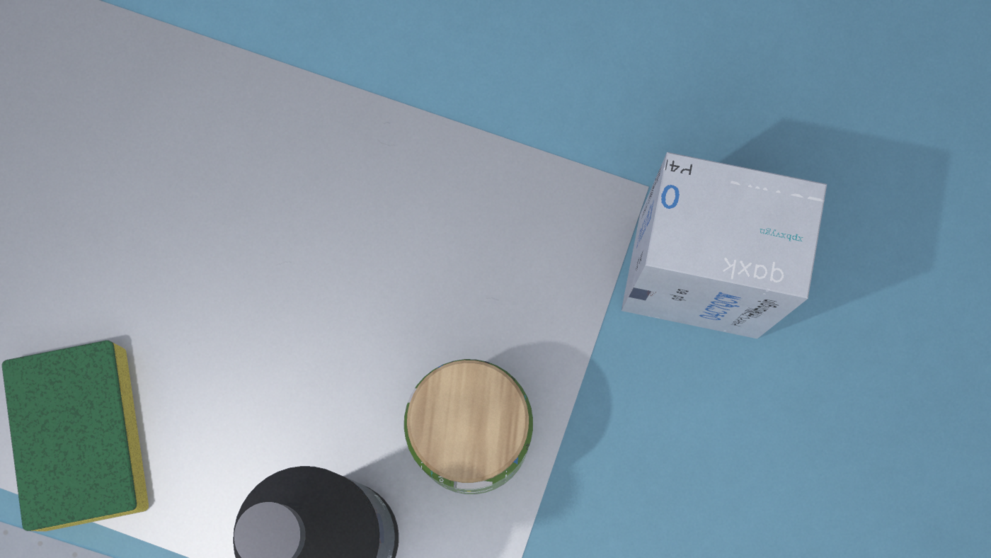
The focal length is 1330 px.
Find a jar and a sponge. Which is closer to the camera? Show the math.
Jar: at (468, 425), depth ≈ 79.5 cm
Sponge: at (74, 436), depth ≈ 87.6 cm
Compare the depths: 79.5 < 87.6
Answer: jar
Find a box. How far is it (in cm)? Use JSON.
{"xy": [723, 246], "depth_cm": 78.0}
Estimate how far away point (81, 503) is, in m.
0.867
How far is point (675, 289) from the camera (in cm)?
82.7
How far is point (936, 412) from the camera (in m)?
0.917
